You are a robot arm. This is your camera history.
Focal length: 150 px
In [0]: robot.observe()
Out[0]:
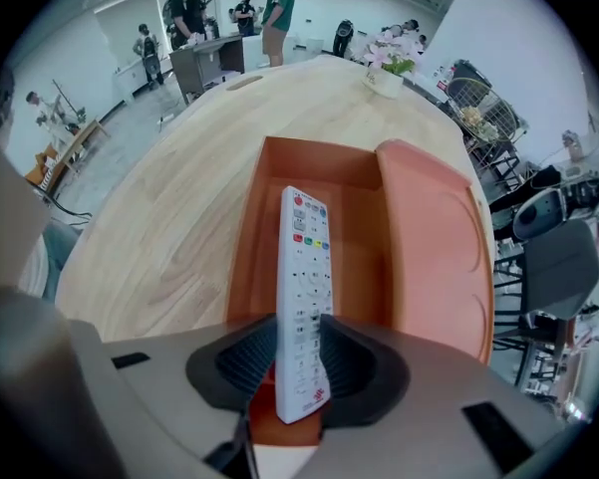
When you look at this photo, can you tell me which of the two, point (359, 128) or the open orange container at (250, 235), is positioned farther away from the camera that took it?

point (359, 128)

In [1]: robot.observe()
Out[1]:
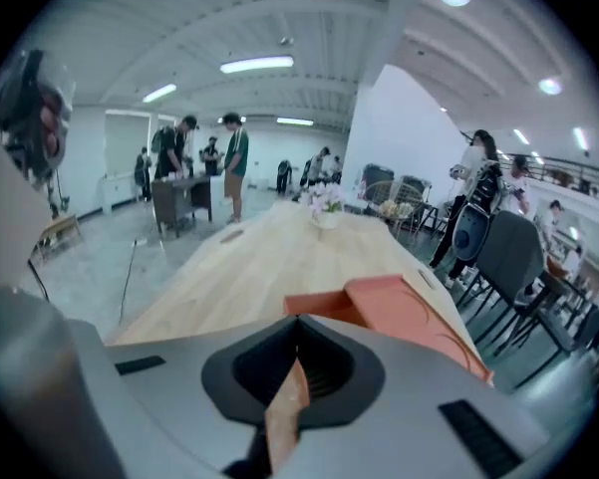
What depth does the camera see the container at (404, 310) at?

204 mm

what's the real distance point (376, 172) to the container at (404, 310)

2917 mm

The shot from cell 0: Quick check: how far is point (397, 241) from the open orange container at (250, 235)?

113 mm

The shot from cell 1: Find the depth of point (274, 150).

4948 mm

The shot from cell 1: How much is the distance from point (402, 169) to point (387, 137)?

731 mm

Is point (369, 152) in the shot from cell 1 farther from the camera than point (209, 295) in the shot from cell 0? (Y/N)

Y

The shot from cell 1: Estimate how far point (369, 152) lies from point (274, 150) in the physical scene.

3591 mm

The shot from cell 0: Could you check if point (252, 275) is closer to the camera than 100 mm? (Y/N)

N

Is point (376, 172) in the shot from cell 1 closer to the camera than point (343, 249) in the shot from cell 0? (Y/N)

N

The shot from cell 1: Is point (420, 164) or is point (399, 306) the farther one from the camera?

point (420, 164)

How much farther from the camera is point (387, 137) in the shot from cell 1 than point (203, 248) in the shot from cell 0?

2292 mm

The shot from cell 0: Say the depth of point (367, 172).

150 mm

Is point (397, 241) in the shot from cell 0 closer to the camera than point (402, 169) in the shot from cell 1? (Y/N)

Y

